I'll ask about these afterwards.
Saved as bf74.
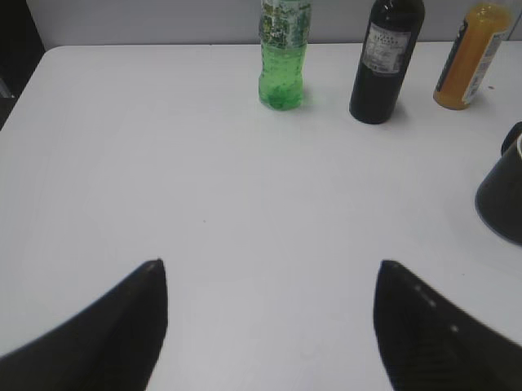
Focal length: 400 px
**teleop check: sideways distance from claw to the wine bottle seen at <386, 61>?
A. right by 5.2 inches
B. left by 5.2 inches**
A. right by 5.2 inches

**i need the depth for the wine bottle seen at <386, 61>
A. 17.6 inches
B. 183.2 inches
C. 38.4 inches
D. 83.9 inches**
A. 17.6 inches

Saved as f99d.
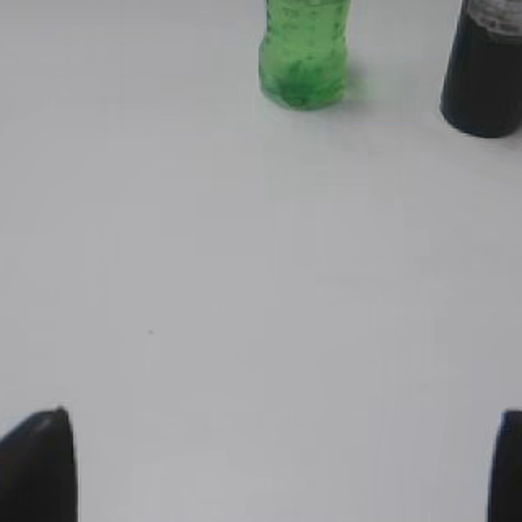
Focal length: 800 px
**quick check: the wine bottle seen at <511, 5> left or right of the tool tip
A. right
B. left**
A. right

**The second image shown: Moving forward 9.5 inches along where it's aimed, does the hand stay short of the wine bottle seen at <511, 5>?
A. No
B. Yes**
B. Yes

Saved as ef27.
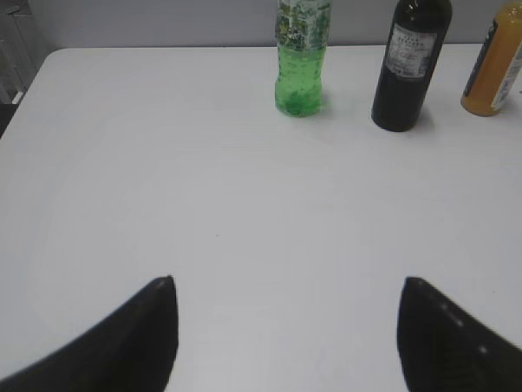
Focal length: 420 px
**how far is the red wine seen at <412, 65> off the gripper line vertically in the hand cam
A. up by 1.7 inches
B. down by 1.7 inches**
A. up by 1.7 inches

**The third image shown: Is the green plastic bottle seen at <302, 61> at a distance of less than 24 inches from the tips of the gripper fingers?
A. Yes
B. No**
A. Yes

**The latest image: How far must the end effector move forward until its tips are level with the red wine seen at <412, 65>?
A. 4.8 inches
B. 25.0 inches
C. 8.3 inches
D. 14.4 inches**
D. 14.4 inches

